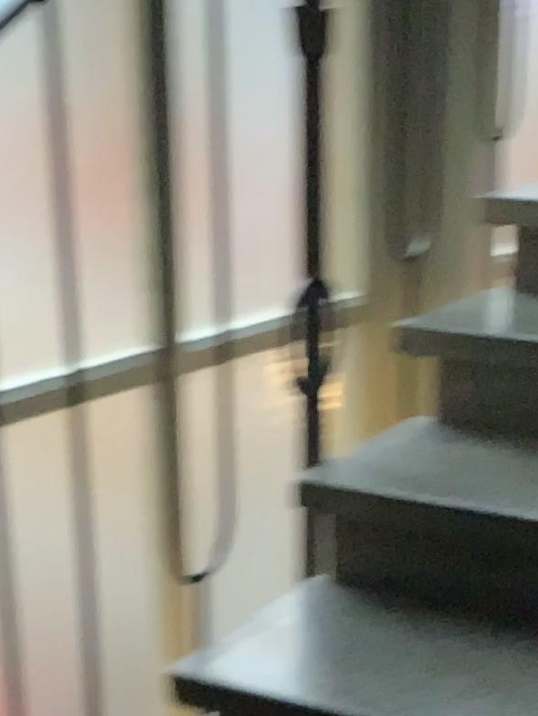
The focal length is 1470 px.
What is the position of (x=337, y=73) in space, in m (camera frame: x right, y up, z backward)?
(0.13, 0.53, -2.83)

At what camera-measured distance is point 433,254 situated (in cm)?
271

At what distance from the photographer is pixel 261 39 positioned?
9.09ft

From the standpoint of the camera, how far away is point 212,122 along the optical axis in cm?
258

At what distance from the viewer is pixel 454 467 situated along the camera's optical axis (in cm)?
204

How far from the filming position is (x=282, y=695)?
5.49 feet

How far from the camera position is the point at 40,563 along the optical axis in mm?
2464

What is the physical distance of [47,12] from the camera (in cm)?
225

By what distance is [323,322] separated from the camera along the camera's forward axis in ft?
7.51

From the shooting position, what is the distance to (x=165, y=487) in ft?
8.15
